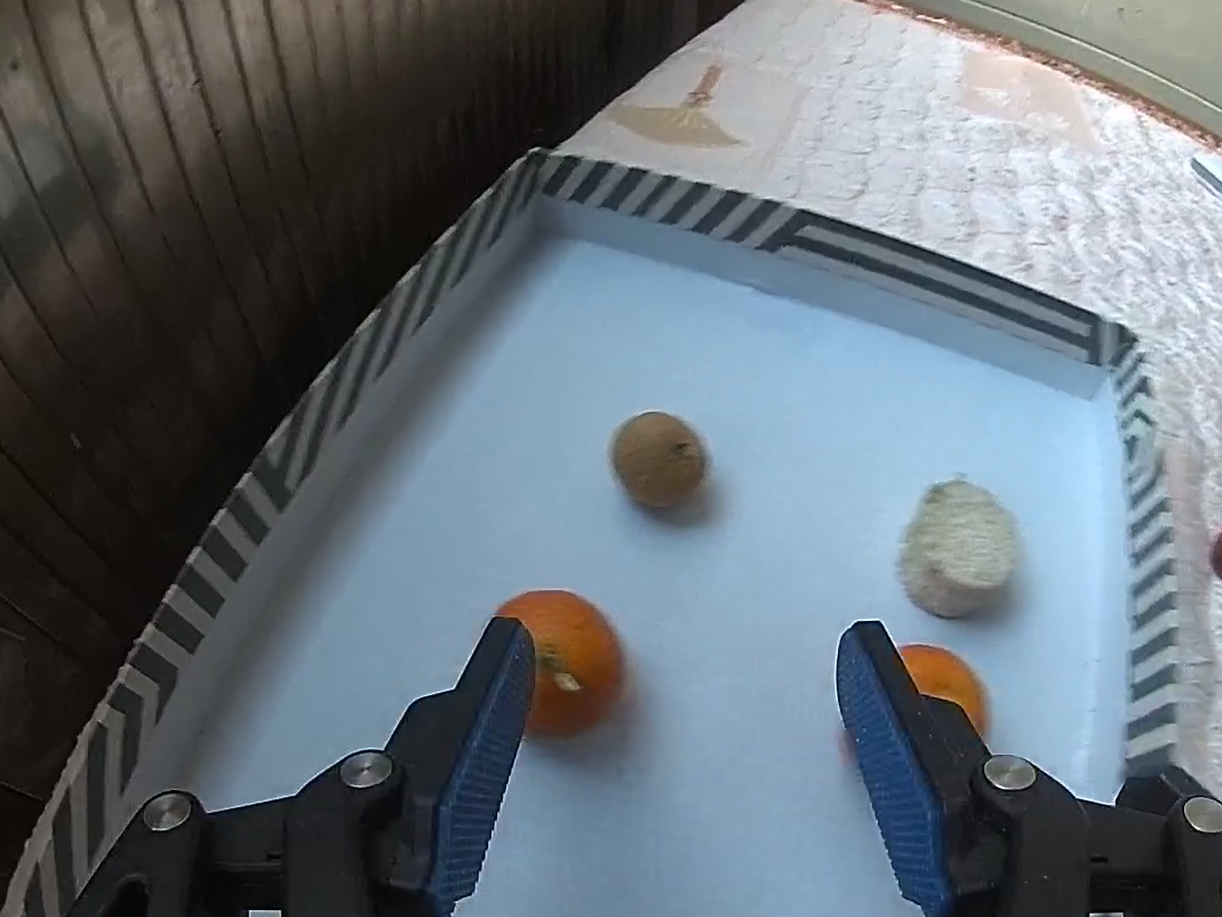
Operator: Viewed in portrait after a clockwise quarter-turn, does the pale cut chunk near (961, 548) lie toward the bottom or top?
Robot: Bottom
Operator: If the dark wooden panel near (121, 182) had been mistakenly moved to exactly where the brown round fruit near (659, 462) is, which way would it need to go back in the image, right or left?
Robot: Left
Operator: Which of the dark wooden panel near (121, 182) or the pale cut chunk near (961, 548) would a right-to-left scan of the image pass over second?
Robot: The dark wooden panel
